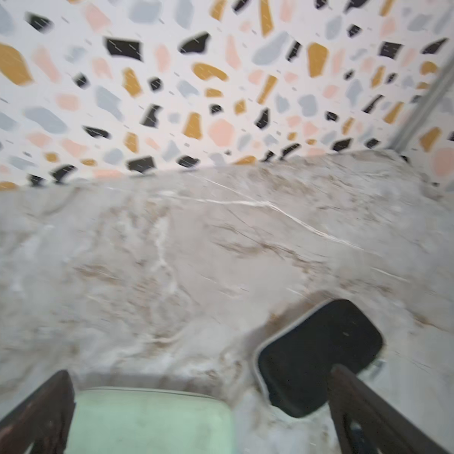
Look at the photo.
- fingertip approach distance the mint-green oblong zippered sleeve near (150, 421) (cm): 9
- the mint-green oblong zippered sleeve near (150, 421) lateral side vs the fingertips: left
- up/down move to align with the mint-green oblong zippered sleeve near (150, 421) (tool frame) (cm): down by 18
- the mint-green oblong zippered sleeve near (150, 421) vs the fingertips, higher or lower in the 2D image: lower
